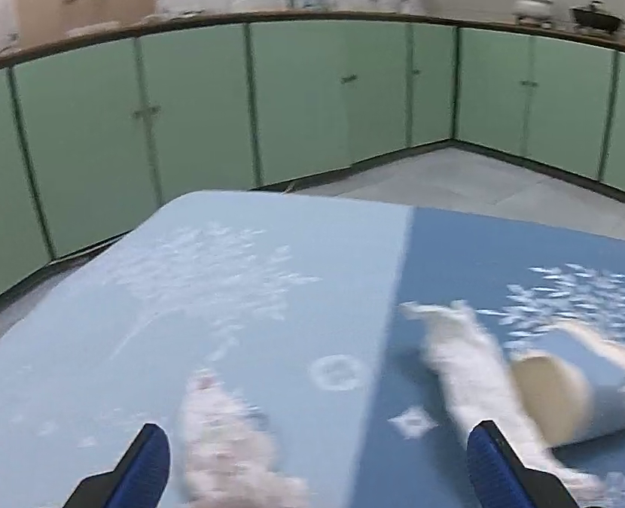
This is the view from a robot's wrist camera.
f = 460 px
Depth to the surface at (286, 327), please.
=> The surface at (286, 327) sits 31.0 centimeters from the camera.
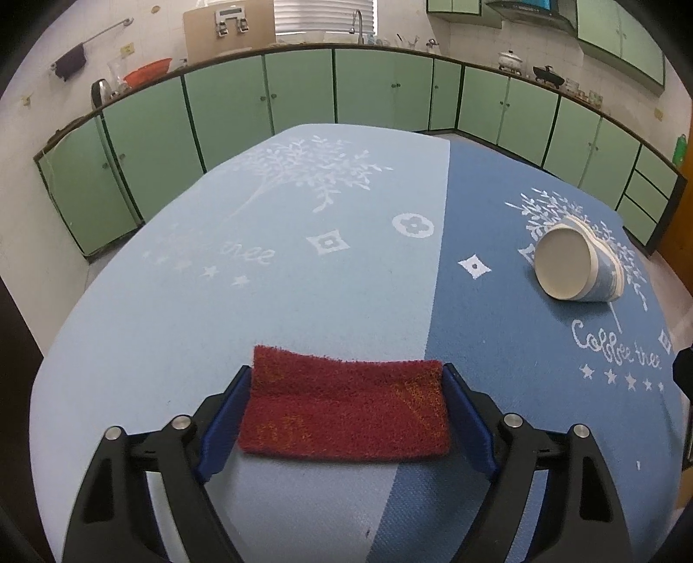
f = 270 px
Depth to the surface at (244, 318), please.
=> The surface at (244, 318) sits 14.4 centimeters from the camera.
